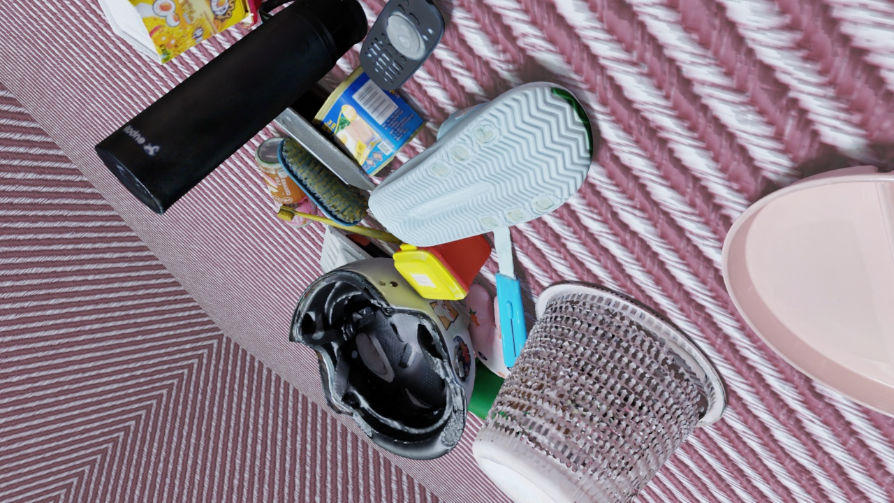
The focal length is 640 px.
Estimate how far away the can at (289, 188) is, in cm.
92.0
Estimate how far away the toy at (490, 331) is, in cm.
83.7
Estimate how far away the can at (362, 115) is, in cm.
64.0
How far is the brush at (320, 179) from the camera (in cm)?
83.8
